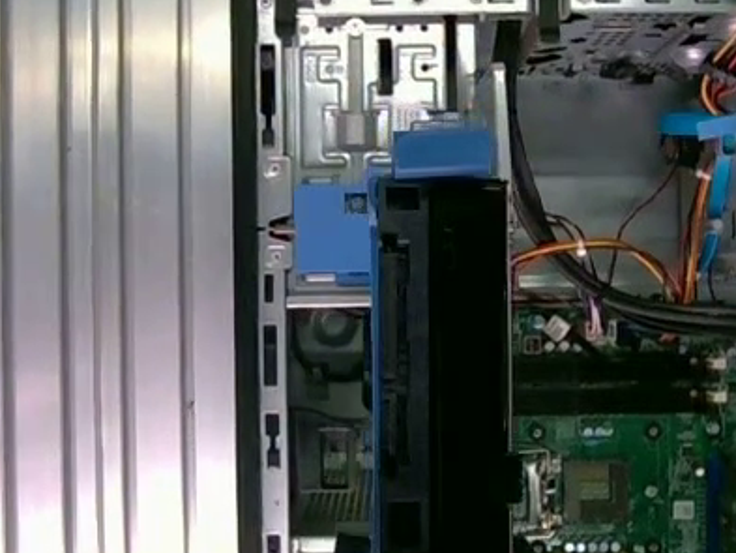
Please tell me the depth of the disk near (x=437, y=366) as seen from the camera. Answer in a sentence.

From the lens, the disk near (x=437, y=366) is about 13.4 centimetres away.

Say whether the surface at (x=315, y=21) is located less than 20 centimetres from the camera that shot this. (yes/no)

no

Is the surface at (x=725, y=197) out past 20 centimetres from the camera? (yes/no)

yes

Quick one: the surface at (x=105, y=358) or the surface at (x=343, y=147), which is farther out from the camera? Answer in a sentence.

Between the surface at (x=343, y=147) and the surface at (x=105, y=358), the more distant from the lens is the surface at (x=105, y=358).

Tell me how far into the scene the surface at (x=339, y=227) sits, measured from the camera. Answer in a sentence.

The distance from the camera to the surface at (x=339, y=227) is 32.1 centimetres.

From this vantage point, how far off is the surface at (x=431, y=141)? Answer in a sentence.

The range from the camera to the surface at (x=431, y=141) is 13.5 centimetres.

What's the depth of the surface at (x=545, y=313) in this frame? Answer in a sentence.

The camera sees the surface at (x=545, y=313) at a depth of 46.4 centimetres.

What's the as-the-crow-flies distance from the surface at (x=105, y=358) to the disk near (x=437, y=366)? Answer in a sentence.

A straight line from the surface at (x=105, y=358) to the disk near (x=437, y=366) would be 41.2 centimetres long.

